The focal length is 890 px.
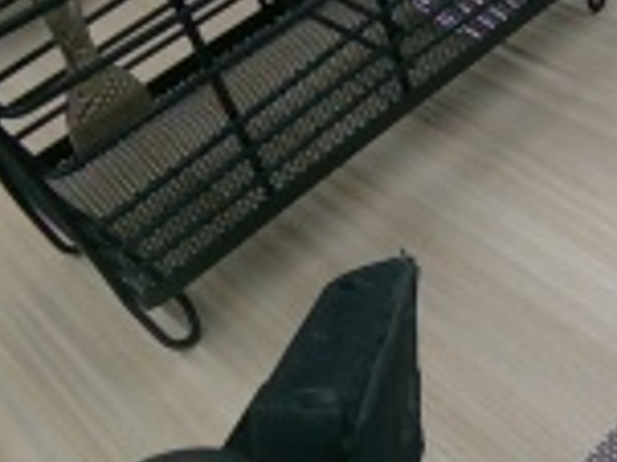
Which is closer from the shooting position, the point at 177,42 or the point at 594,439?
the point at 594,439

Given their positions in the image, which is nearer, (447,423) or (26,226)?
(447,423)

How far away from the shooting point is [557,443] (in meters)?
0.210

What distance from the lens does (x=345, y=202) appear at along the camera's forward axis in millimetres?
290

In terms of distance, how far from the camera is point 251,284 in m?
0.279

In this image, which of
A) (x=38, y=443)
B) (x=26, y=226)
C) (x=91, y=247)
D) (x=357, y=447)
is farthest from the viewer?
(x=26, y=226)

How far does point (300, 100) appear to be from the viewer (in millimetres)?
302

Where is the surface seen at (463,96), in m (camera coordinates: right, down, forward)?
(0.054, -0.047, 0.308)

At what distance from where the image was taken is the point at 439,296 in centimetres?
25.2

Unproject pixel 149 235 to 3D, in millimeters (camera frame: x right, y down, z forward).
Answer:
(-45, 2, 286)

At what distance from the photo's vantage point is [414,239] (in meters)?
0.270

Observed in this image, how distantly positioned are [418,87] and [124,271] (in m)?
0.098

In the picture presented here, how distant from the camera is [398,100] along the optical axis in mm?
267

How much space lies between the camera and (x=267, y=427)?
0.074 m

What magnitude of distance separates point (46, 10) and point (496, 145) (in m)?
0.140

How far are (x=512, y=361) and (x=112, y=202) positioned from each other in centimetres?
14.6

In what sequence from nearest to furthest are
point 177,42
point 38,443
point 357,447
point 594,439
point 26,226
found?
1. point 357,447
2. point 594,439
3. point 38,443
4. point 26,226
5. point 177,42

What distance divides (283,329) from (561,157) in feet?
0.330

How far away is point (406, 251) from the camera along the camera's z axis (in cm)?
26.8

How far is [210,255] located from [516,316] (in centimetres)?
8.4

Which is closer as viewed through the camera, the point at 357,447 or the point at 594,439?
the point at 357,447

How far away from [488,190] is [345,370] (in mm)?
204

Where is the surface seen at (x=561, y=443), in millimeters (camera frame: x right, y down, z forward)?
(62, 52, 209)
